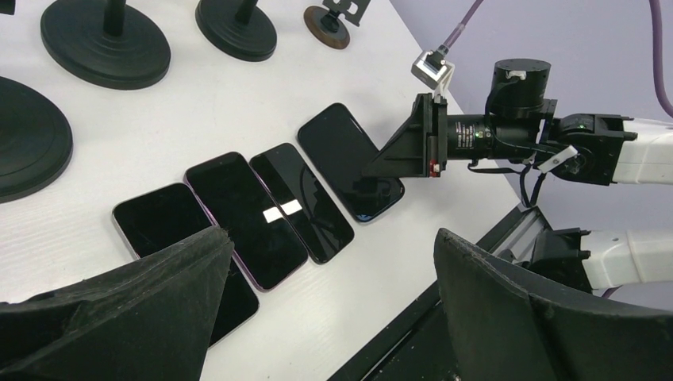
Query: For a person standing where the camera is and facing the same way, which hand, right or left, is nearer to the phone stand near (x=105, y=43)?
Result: Left.
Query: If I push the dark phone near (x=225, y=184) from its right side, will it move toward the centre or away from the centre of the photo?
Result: Away from the centre.
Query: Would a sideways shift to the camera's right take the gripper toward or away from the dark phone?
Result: Away from.
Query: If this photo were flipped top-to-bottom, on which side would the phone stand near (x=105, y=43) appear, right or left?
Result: Left.
